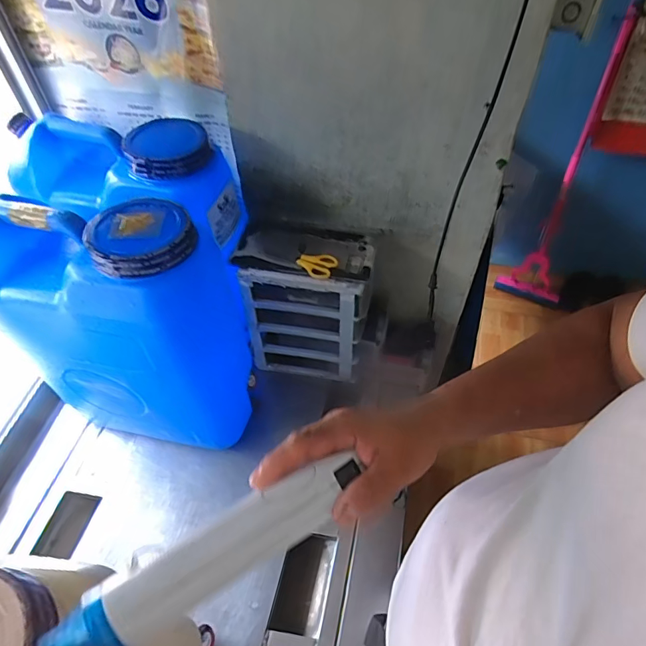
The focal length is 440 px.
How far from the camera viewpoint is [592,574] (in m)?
0.21

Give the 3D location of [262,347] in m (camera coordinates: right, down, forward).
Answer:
(-0.117, 0.055, 0.910)

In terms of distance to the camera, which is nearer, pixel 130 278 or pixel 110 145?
pixel 130 278

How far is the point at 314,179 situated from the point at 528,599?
698 mm

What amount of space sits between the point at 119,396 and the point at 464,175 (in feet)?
2.09

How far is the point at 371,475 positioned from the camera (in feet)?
0.99

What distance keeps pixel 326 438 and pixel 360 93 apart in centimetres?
52.7

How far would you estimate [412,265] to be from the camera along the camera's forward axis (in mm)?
872

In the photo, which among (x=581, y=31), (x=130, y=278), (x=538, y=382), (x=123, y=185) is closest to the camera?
(x=538, y=382)

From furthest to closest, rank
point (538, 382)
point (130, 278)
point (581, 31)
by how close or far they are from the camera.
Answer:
point (581, 31) > point (130, 278) > point (538, 382)

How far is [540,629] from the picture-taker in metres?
0.23

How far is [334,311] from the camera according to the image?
0.80m

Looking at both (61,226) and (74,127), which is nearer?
(61,226)

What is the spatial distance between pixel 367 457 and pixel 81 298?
0.44 m

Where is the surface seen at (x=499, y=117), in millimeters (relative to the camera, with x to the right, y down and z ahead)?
(258, -292, 656)

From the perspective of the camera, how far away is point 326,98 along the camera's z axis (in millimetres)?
675

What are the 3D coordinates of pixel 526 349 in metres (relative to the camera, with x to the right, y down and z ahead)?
(0.190, 0.026, 0.395)

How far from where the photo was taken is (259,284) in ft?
2.54

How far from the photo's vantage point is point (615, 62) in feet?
5.28

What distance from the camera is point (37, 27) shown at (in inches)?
31.37

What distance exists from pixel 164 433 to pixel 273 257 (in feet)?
1.18

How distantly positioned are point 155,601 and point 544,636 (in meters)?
0.23

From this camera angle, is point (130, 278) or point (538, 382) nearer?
point (538, 382)
